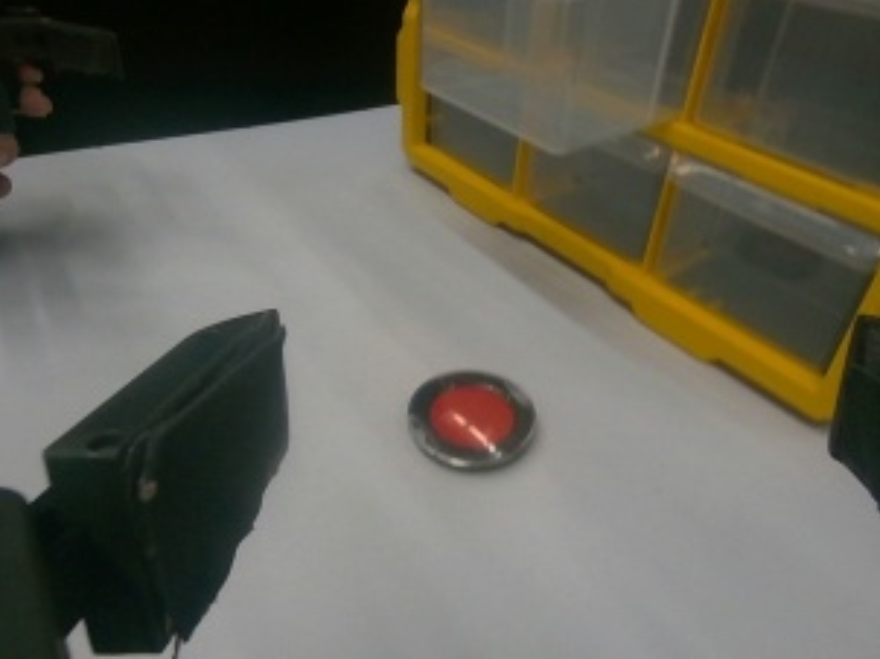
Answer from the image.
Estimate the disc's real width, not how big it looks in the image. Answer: around 58 millimetres
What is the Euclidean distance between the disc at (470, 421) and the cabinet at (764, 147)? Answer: around 194 millimetres
